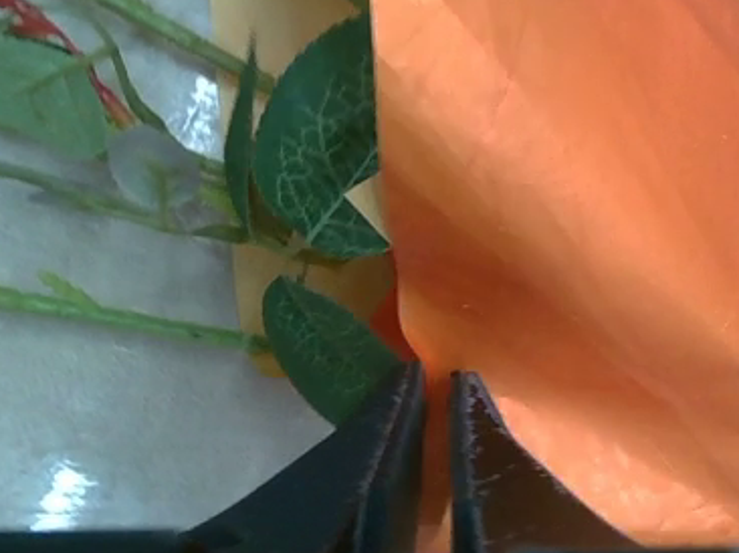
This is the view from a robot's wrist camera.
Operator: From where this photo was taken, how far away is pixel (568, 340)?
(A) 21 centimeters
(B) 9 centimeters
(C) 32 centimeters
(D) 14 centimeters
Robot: (D) 14 centimeters
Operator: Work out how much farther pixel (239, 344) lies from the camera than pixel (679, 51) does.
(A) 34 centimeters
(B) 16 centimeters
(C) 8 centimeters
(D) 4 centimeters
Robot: (C) 8 centimeters
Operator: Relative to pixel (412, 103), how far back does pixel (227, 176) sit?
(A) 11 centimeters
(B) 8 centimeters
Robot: (B) 8 centimeters
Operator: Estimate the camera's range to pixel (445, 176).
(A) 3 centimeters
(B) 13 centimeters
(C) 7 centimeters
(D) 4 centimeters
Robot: (B) 13 centimeters
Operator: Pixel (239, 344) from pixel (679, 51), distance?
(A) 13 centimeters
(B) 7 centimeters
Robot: (A) 13 centimeters
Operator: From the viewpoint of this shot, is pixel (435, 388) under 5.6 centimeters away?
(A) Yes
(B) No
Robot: (B) No
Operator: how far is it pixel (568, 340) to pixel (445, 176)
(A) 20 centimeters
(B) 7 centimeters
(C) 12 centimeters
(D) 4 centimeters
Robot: (D) 4 centimeters
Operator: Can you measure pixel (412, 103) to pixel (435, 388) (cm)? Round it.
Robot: 5 centimeters
